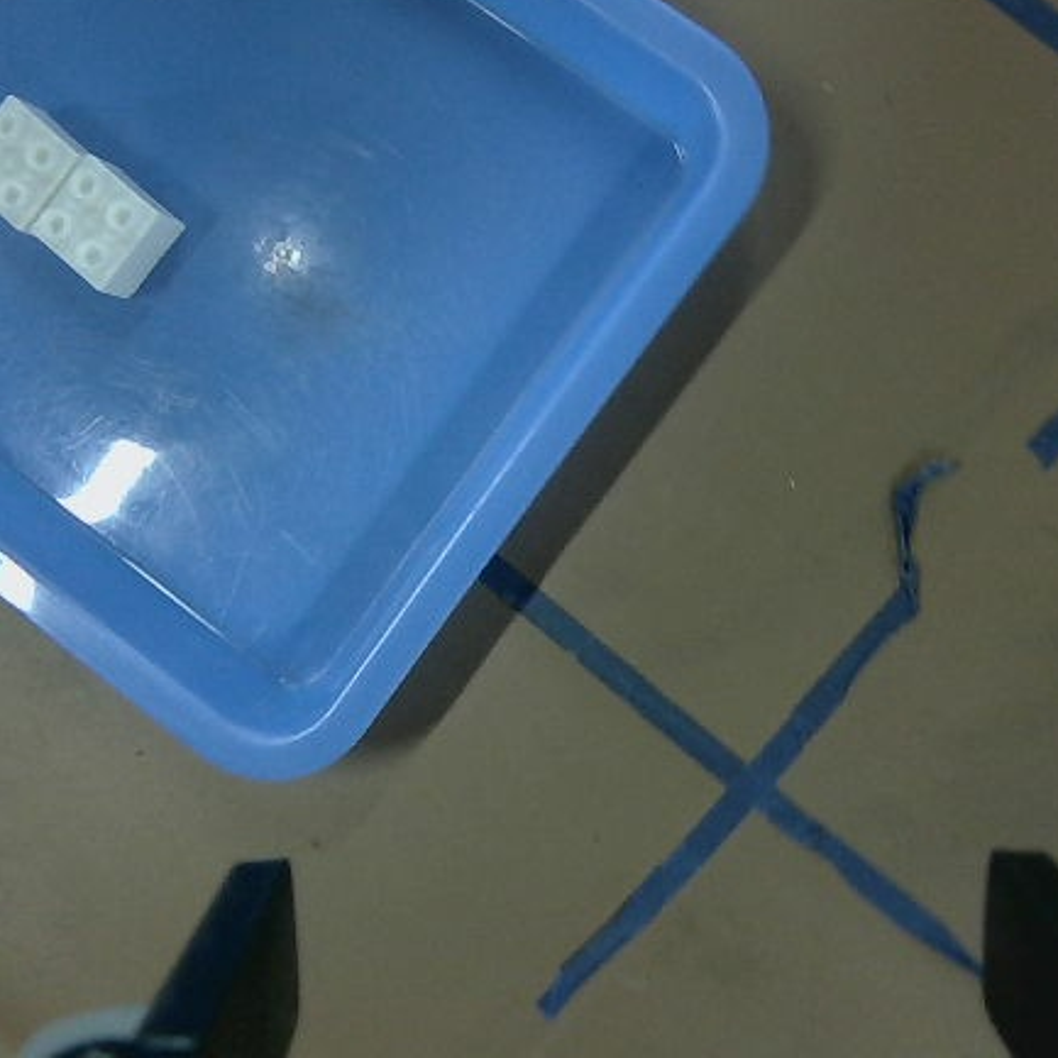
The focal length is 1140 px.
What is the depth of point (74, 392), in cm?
38.7
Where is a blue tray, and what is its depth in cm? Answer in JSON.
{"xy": [450, 160], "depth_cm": 36.7}
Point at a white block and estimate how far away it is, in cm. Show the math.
Position in the image: (101, 226)
Endpoints: (73, 267), (136, 189)
Size in pixels = √((136 - 73)² + (267 - 189)²) = 100 px
Real size ≈ 3.2 cm
Depth = focal length · real size / size in pixels = 1140 · 3.2 / 100 = 36.5 cm
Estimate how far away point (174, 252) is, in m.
0.382
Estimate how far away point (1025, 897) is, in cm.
13.4
